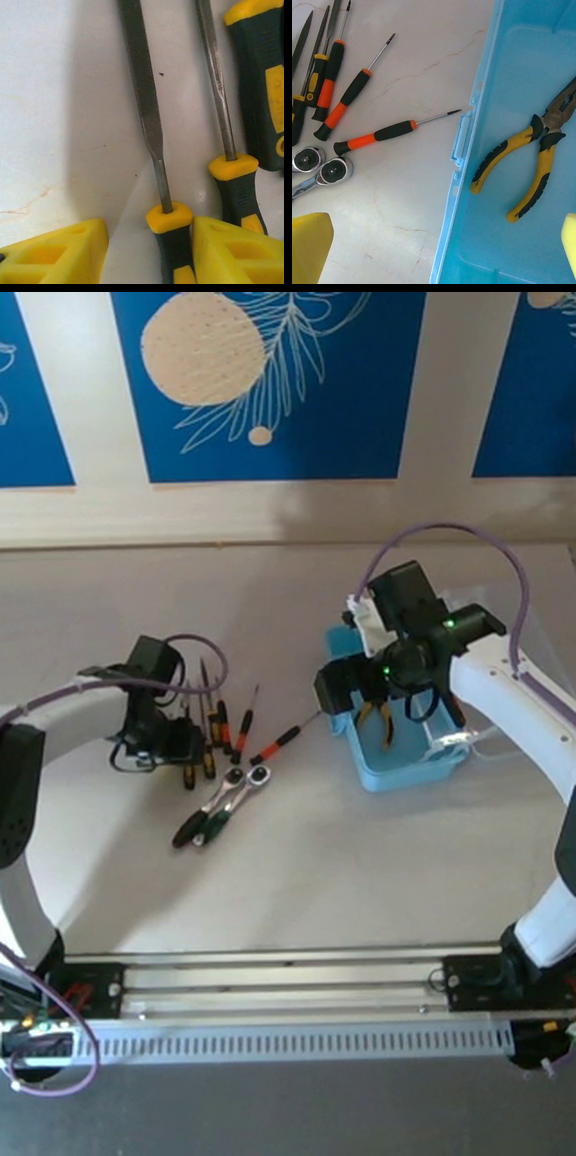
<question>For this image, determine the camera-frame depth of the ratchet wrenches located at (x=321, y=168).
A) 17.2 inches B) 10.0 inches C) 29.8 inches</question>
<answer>B)</answer>
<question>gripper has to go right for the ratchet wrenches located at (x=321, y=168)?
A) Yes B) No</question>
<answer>B)</answer>
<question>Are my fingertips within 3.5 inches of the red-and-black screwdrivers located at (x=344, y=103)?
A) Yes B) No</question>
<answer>B)</answer>
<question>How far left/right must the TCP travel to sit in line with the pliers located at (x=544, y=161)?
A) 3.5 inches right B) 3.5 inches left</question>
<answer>A)</answer>
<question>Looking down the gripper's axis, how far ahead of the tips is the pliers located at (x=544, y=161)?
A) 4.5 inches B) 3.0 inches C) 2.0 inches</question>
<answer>A)</answer>
